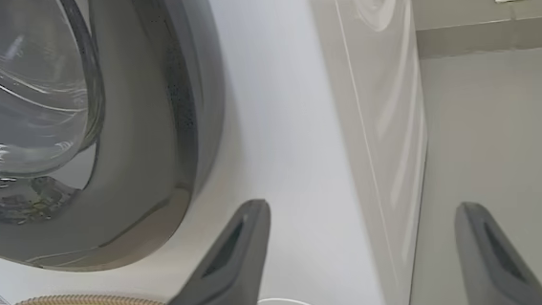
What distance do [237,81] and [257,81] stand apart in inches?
0.56

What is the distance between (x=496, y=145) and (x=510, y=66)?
25.6cm

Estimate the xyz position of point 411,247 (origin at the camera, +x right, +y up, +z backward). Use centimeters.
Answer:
(16.6, -11.3, -53.6)

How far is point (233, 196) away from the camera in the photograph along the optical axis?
37.9 cm

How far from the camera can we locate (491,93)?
810 mm

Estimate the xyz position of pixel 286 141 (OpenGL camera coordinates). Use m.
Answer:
(0.011, 0.008, -0.325)

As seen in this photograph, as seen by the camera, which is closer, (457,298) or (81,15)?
(81,15)

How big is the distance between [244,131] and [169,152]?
2.14 inches

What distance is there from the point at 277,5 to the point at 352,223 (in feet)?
0.577

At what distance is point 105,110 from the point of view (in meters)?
0.314

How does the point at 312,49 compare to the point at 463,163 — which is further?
the point at 463,163

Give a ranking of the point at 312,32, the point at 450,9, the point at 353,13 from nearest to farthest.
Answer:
the point at 312,32 < the point at 353,13 < the point at 450,9

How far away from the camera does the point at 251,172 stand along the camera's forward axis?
356 millimetres

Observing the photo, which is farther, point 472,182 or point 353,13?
point 472,182

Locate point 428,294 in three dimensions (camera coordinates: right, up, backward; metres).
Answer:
(0.185, -0.168, -0.533)

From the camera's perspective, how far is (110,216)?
1.222 feet

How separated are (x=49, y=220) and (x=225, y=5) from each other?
0.253 metres

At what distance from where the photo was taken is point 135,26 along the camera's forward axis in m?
0.255

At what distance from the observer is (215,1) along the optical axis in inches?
10.95

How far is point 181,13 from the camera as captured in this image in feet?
0.851

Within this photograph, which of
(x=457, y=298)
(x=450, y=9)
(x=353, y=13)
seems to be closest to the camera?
(x=353, y=13)

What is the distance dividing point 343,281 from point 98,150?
223 mm

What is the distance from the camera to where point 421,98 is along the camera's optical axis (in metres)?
0.645
